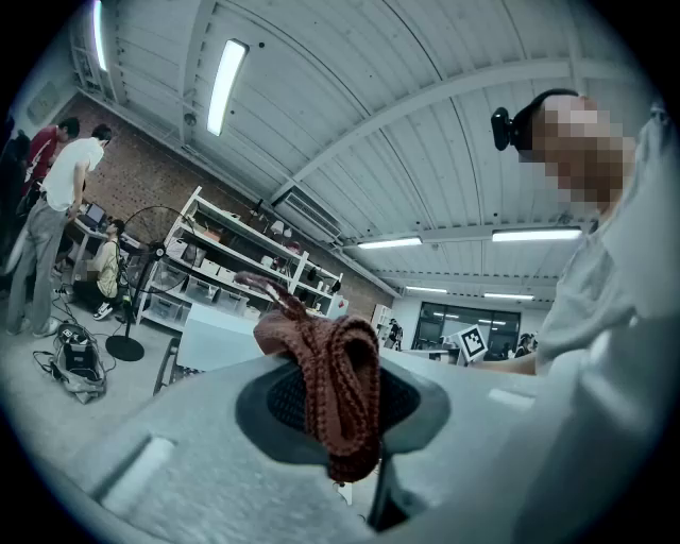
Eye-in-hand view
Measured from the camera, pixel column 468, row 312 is 4.377 m away.
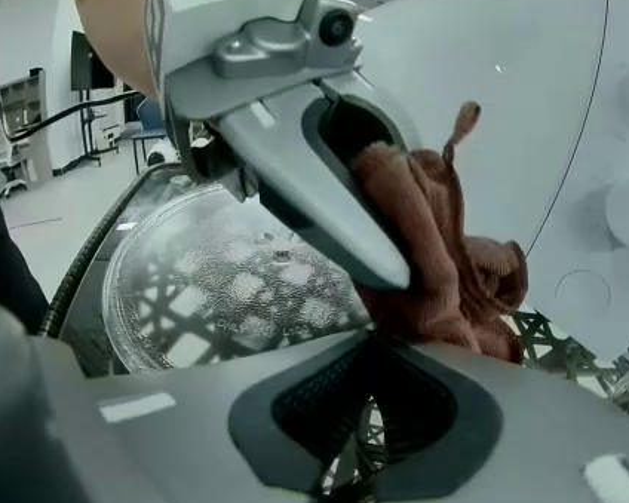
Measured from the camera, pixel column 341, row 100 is 0.105 m away.
